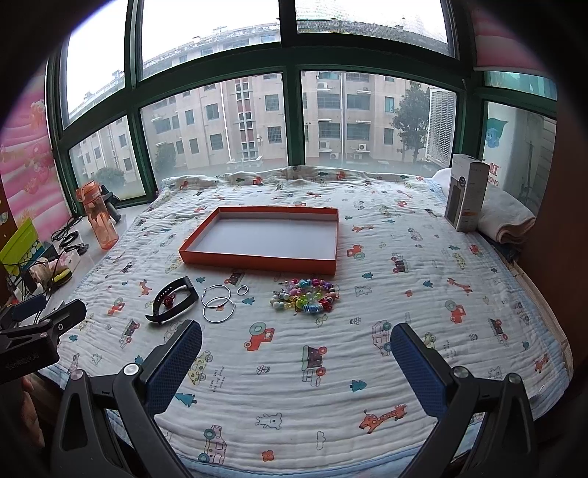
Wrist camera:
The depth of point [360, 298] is 0.323 m.
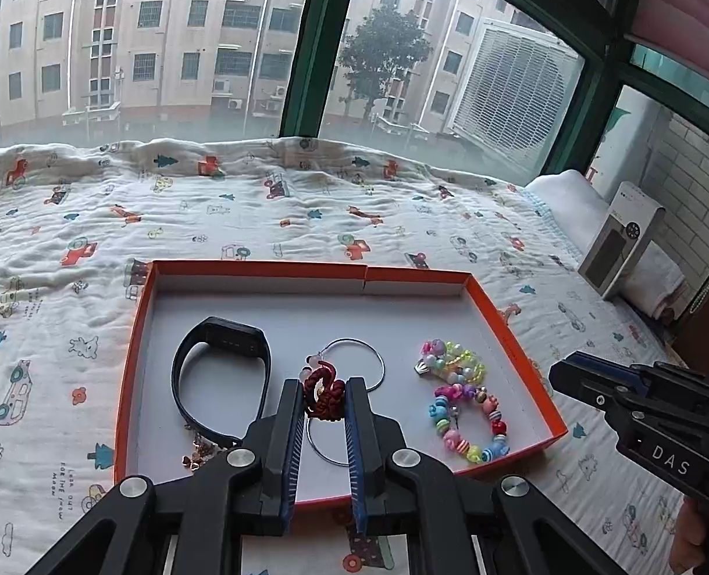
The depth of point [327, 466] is 0.198 m.
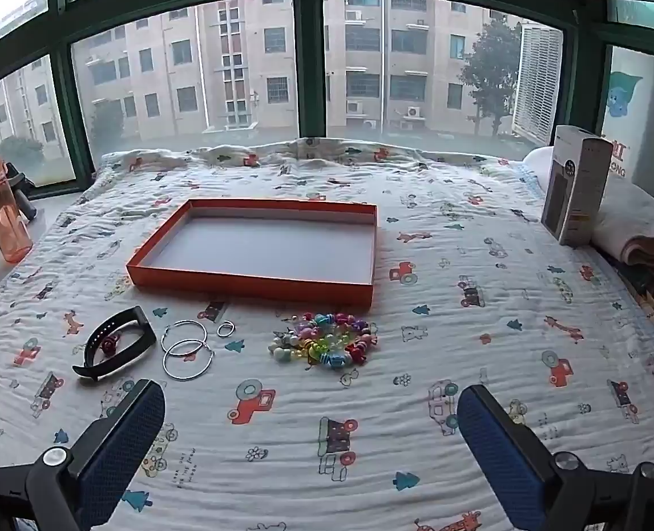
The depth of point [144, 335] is 0.306 m.
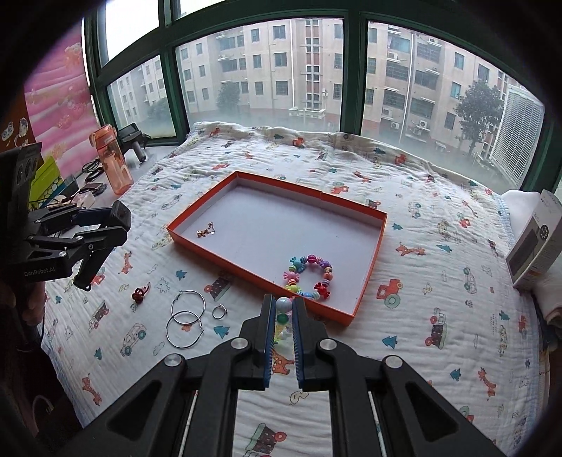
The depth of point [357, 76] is 0.372 m.
